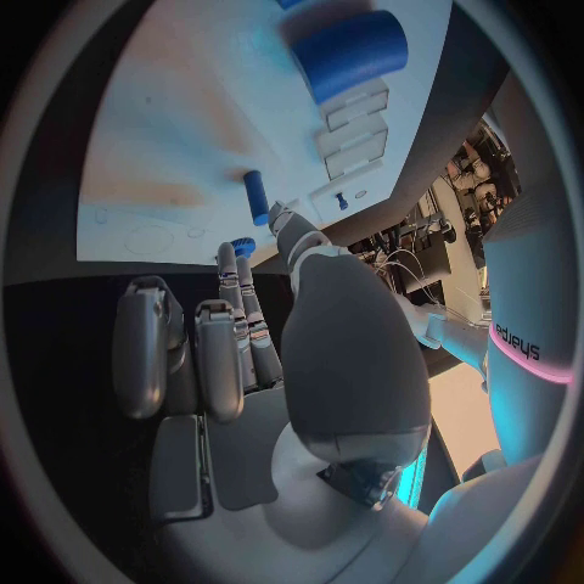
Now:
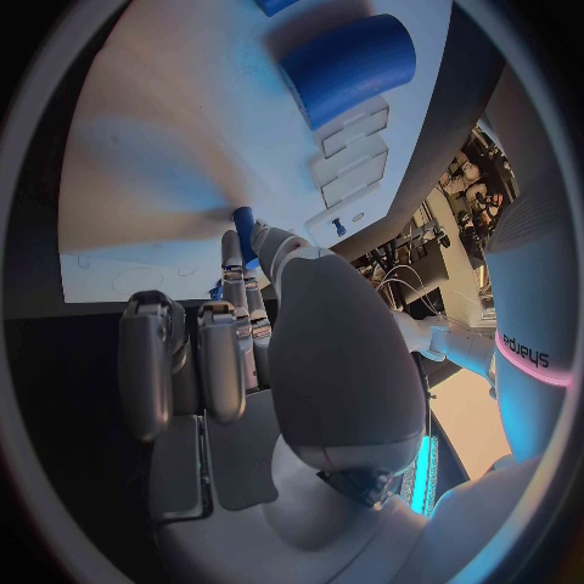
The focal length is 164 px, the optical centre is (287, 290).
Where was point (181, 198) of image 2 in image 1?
[198, 158]
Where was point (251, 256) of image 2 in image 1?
[258, 213]
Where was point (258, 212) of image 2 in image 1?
[266, 178]
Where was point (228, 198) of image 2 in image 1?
[240, 162]
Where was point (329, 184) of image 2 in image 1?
[332, 156]
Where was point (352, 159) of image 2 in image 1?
[354, 135]
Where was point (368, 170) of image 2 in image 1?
[369, 147]
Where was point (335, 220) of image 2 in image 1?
[338, 194]
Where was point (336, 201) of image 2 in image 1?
[339, 173]
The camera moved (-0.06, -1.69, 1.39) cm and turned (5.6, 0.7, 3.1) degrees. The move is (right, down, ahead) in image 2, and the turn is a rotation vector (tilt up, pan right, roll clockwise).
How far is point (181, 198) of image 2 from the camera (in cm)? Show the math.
In image 1: (198, 158)
Lens distortion: too large to triangulate
Depth by eye ≈ 9.6 cm
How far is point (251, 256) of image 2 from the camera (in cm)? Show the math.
In image 1: (258, 213)
Lens distortion: too large to triangulate
Depth by eye ≈ 12.4 cm
